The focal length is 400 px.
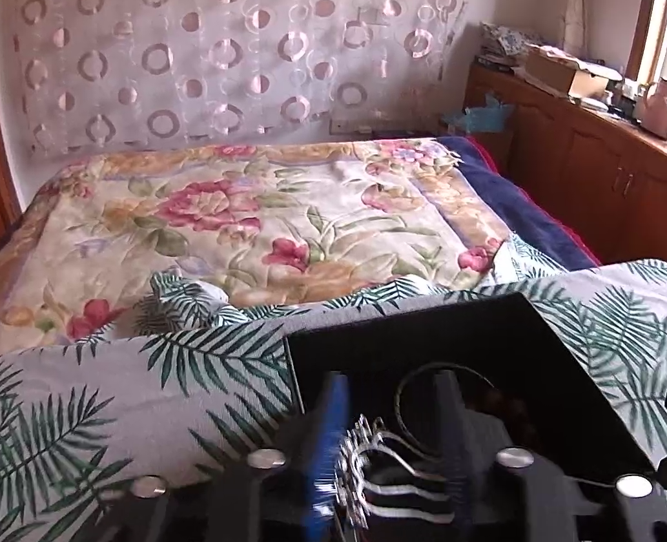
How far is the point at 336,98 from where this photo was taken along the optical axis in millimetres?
1866

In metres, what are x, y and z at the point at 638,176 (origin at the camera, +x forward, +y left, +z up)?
(1.048, -1.041, 0.347)

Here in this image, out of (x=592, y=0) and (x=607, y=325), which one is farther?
(x=592, y=0)

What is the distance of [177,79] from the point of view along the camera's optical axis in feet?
5.232

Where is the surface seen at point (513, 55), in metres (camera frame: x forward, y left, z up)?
(1.606, -0.847, 1.081)

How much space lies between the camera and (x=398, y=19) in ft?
5.383

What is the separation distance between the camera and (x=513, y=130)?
165.7 cm

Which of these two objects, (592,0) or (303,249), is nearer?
(303,249)

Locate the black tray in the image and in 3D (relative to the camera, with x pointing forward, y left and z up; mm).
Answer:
[553, 360], at (171, -108, -45)

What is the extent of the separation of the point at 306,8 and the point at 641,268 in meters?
1.785

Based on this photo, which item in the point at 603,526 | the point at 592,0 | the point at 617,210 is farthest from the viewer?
the point at 592,0

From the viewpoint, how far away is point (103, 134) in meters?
1.632

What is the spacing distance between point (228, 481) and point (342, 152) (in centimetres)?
123.0

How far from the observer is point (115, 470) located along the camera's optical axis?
16.7 centimetres

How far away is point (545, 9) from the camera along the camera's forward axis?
1.564m

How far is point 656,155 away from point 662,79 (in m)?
0.417

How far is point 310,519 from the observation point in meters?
0.068

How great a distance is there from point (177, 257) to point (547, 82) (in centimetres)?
160.4
